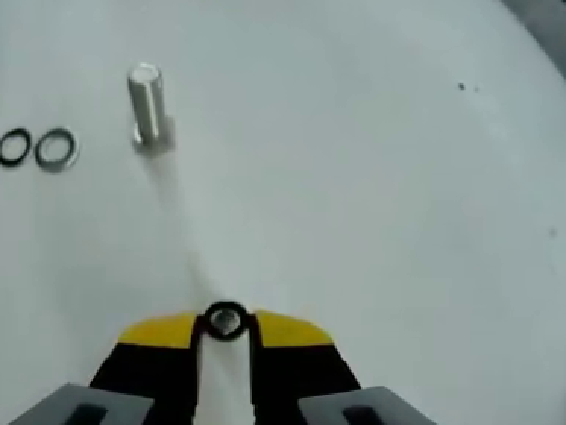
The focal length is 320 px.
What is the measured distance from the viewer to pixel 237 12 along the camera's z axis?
0.915 ft

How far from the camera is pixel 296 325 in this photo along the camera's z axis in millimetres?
101

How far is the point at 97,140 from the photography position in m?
0.197

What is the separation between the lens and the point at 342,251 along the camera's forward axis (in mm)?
221

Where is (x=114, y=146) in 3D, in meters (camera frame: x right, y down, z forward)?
(-0.117, -0.045, 0.200)

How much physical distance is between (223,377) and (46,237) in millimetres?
143

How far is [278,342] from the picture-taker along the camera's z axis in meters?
0.091

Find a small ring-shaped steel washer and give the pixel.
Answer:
[226, 324]

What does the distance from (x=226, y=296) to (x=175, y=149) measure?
10.7 centimetres

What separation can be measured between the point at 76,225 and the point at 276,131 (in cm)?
15.9

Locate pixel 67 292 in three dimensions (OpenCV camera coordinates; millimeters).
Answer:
(-128, 54, 161)

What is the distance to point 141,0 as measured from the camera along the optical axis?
10.06 inches

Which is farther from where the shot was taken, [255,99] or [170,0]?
[170,0]

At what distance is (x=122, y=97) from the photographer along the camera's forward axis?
0.701 feet

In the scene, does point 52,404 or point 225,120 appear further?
point 225,120

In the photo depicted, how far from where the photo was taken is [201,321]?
10.7 centimetres

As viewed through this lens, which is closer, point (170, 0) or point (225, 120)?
point (225, 120)

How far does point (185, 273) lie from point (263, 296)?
0.163ft
